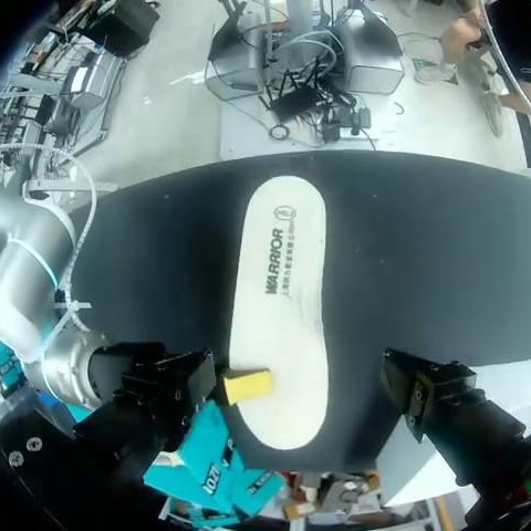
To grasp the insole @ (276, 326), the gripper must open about 7.0 centimeters.
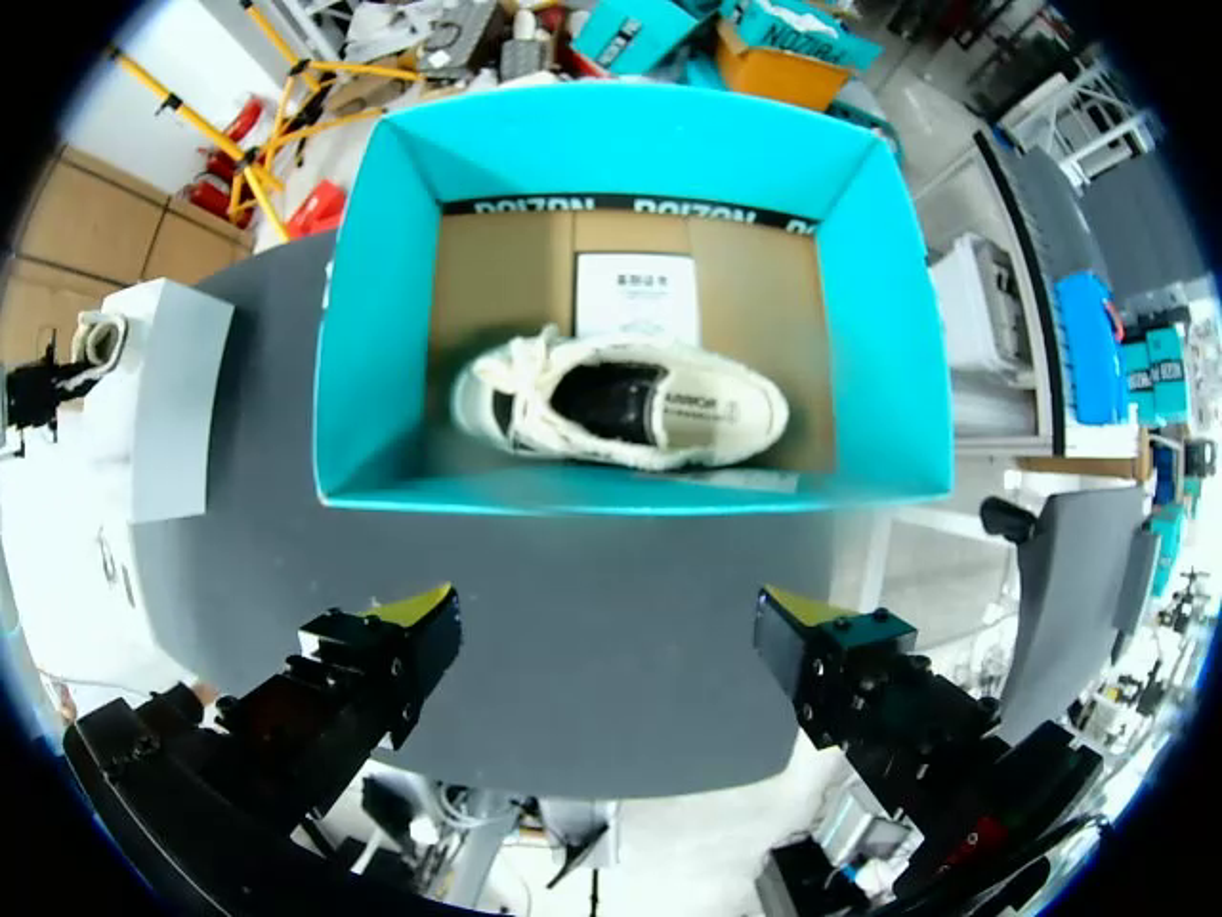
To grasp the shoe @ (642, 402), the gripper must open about 8.4 centimeters.
